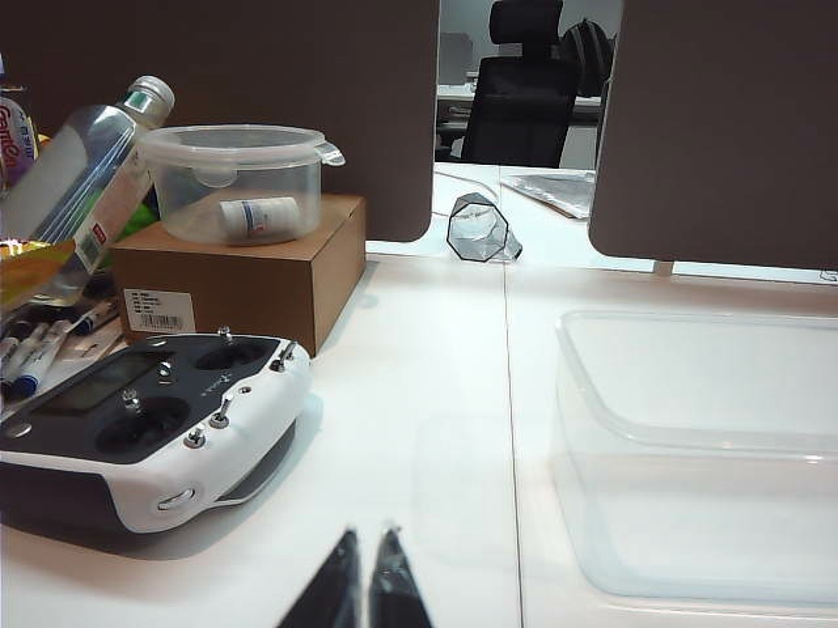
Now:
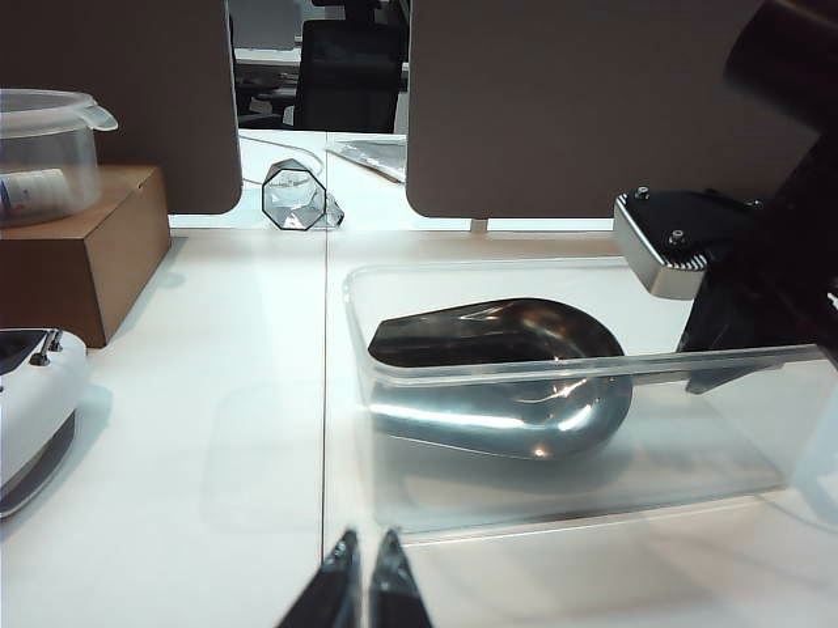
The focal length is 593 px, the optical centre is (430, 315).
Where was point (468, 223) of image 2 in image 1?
[650, 264]
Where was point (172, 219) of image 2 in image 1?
[368, 244]
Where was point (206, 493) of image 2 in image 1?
[407, 510]
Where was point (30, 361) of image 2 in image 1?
[270, 367]
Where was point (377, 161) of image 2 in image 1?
[553, 196]
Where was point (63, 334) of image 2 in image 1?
[295, 345]
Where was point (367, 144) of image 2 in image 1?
[542, 179]
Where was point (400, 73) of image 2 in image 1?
[571, 108]
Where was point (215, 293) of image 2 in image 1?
[405, 317]
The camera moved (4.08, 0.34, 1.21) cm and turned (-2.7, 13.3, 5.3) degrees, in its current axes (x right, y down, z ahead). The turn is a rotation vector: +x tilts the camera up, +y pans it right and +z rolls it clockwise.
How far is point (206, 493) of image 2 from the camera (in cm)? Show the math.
Match in image 1: (407, 510)
Lens distortion: small
Corrected for the turn = (407, 510) rotated by (2.7, -13.3, -5.3) degrees = (284, 493)
Parallax in x = 284 − 206 = 78 px
Pixels from centre = 284 − 430 = -146 px
Depth = (focal length × move right − pixels from centre × move ahead) / parallax = (593 × 4.08 − (-146) × 1.21) / 78 = (2419.44 − (-176.66)) / 78 = 2596.1 / 78 = 33.3 cm
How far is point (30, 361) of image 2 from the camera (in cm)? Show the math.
Match in image 1: (270, 367)
Lens distortion: small
Corrected for the turn = (270, 367) rotated by (2.7, -13.3, -5.3) degrees = (115, 365)
Parallax in x = 115 − 30 = 85 px
Pixels from centre = 115 − 430 = -315 px
Depth = (focal length × move right − pixels from centre × move ahead) / parallax = (593 × 4.08 − (-315) × 1.21) / 85 = (2419.44 − (-381.15)) / 85 = 2800.59 / 85 = 32.9 cm
